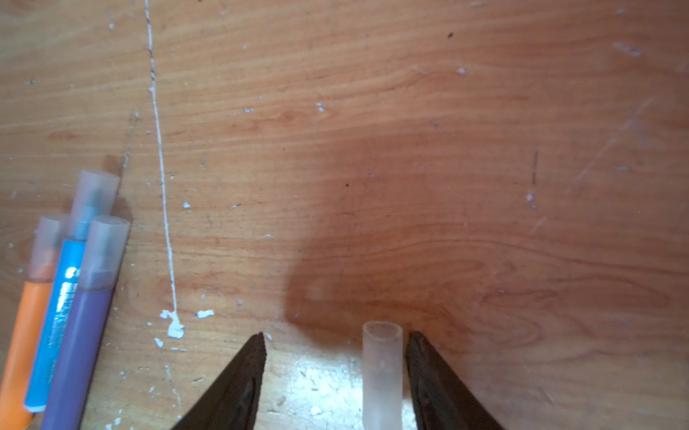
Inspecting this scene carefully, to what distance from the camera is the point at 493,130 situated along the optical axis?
0.091 metres

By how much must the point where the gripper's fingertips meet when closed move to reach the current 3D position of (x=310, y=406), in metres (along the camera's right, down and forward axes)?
(-0.011, 0.033, 0.014)

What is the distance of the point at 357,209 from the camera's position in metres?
0.103

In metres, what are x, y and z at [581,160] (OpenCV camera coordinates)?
(0.085, -0.016, 0.084)

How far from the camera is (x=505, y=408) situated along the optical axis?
8.9 cm

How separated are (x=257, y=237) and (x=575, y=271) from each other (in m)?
0.125

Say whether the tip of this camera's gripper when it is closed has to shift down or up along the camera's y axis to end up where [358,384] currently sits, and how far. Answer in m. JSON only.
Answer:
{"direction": "down", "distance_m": 0.020}

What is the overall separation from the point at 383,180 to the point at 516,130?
0.167 feet

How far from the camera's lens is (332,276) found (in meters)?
0.106

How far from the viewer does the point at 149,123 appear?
13.2cm

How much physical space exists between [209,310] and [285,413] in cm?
5.8

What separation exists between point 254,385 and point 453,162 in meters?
0.104

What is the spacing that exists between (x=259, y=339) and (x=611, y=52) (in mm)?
154

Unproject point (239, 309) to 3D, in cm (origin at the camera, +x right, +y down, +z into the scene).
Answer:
(-4.7, 4.6, 11.7)

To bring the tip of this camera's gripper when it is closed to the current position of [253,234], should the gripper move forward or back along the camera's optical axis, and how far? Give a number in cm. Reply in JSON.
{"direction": "forward", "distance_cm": 2.1}

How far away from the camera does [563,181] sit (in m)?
0.085

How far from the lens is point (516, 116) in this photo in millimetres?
89

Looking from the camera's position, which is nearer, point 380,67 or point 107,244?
point 380,67

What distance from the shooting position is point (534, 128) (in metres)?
0.087

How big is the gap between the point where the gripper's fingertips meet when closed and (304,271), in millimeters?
31

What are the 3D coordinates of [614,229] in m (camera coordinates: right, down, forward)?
(0.094, 0.007, 0.081)

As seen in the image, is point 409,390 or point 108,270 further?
point 108,270

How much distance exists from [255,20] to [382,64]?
0.066m

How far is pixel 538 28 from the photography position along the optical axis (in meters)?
0.087
